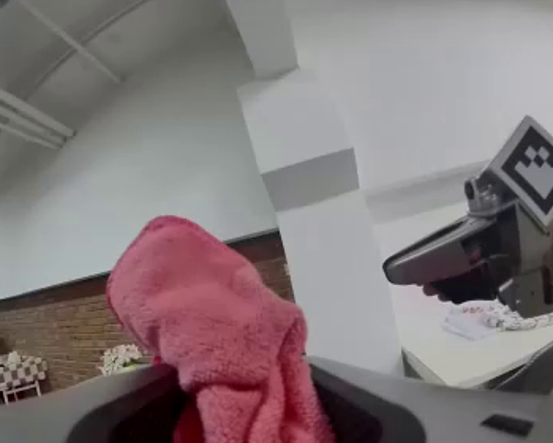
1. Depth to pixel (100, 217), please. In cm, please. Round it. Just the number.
134
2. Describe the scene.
A fuzzy pink cloth is held up in the gripper at the bottom of the view. Another dark gripper with a black and white square marker is on the right, near a white surface with some items on it. Behind them are tall white walls, a pillar and a stretch of brick wall.
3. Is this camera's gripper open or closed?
Closed on something soft
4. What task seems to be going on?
A robot seems to be picking up or handling a cloth.
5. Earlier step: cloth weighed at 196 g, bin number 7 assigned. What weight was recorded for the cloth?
The cloth was recorded at 196 g.
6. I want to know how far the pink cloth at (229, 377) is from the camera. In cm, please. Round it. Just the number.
6
